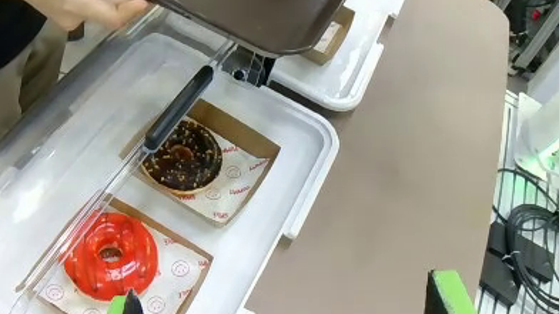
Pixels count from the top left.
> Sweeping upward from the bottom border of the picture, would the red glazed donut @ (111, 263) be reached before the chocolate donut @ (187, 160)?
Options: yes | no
yes
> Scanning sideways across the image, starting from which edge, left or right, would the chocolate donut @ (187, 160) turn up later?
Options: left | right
right
